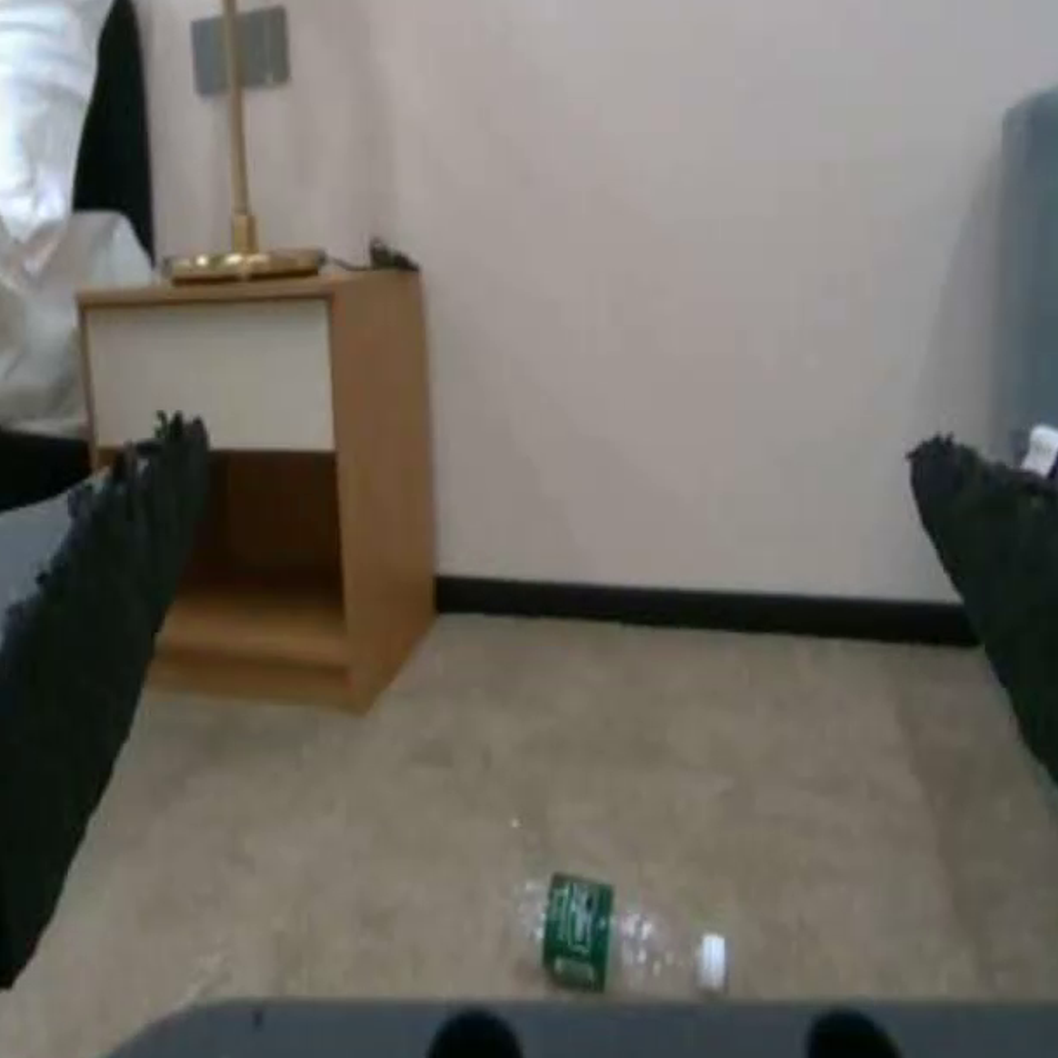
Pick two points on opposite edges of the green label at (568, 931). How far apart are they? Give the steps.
Physical size ≈ 5.3 cm
Opposite edges: (544, 929), (608, 935)
Size in pixels = sqrt((608 - 544)^2 + (935 - 929)^2) = 64 px
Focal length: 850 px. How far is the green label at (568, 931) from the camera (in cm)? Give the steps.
Depth = focal length * physical size / size in pixels = 850 * 5.3 / 64 = 70.4 cm
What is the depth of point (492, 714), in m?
1.12
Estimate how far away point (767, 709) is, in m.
1.10
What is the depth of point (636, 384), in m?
1.30
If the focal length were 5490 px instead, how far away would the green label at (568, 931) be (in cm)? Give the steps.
Depth = focal length * physical size / size in pixels = 5490 * 5.3 / 64 = 454.6 cm
